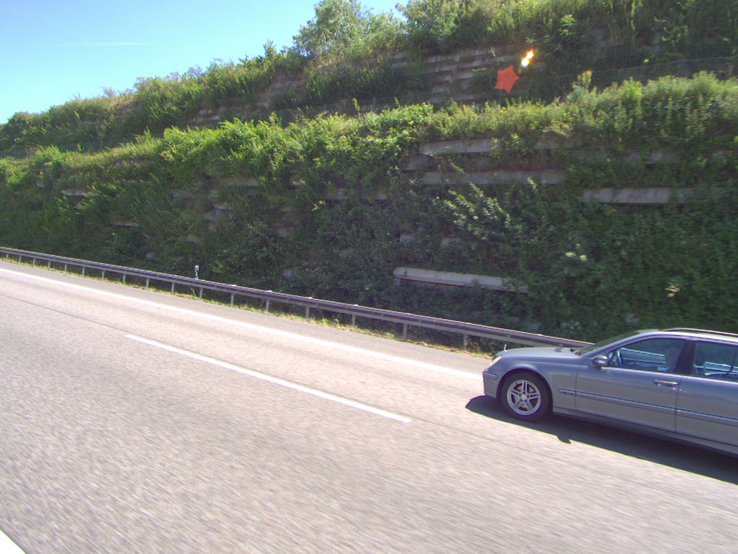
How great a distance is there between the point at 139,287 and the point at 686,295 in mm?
21787

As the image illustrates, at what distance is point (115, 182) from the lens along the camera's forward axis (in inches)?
1179

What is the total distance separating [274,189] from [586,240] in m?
14.4

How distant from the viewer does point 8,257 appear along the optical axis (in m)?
30.8

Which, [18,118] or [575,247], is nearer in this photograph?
[575,247]

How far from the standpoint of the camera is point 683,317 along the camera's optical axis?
1221 cm

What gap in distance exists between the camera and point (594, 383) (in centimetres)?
539

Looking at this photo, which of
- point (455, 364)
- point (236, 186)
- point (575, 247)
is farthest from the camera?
point (236, 186)

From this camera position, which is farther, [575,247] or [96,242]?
[96,242]

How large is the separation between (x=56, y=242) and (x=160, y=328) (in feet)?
92.0

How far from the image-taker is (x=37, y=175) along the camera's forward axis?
38.3m

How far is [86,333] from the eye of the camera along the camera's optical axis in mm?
8395

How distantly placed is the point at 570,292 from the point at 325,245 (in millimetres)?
10140

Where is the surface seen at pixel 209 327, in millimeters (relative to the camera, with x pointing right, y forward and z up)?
(-3883, 11254, -1193)

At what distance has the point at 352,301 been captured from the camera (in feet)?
58.5

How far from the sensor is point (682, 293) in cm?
1227

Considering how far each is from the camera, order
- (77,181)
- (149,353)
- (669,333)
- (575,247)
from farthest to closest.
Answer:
(77,181), (575,247), (669,333), (149,353)

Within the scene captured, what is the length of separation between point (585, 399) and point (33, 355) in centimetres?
729

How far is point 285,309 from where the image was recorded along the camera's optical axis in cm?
1932

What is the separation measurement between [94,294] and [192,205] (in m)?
10.6

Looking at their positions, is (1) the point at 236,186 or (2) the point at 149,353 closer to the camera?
(2) the point at 149,353

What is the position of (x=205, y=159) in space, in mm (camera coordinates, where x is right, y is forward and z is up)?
(-9041, 25800, 6252)

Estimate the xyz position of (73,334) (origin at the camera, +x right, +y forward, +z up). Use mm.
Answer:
(-5146, 8157, -974)
